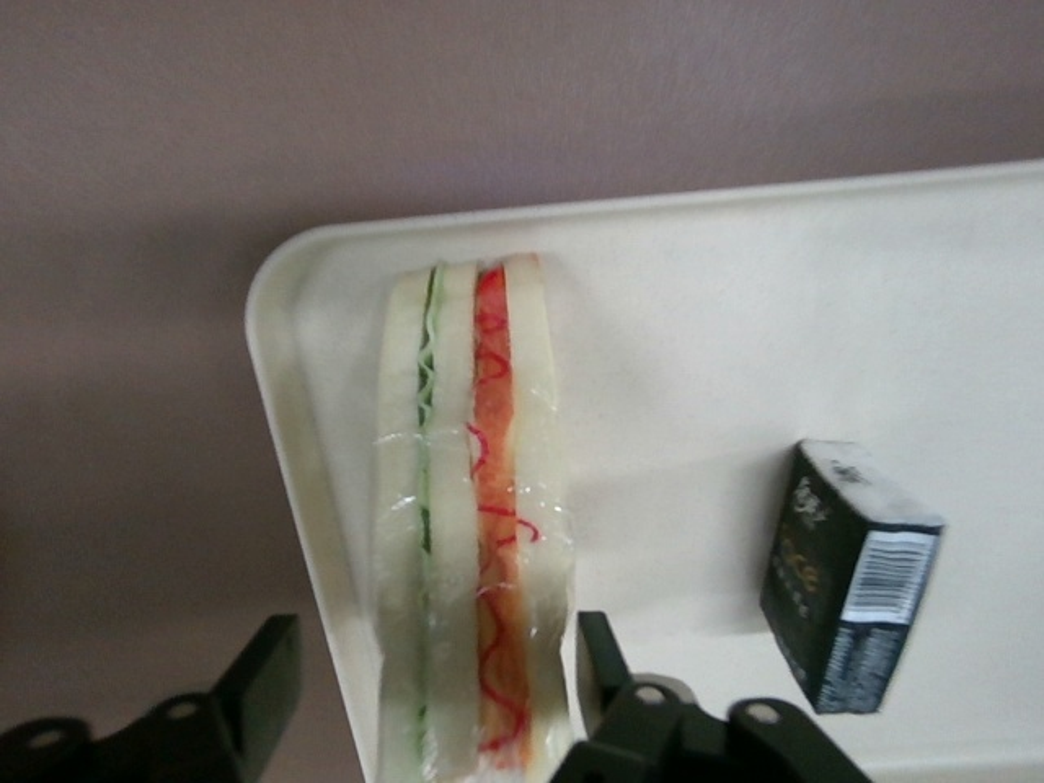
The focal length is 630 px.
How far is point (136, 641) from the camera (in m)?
0.260
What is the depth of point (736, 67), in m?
0.185
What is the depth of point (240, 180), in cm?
19.7
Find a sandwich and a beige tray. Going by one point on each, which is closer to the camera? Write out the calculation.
Sandwich: at (475, 522), depth ~ 14.4 cm
Beige tray: at (685, 327), depth ~ 21.1 cm
Compare the depths: 14.4 < 21.1
Answer: sandwich
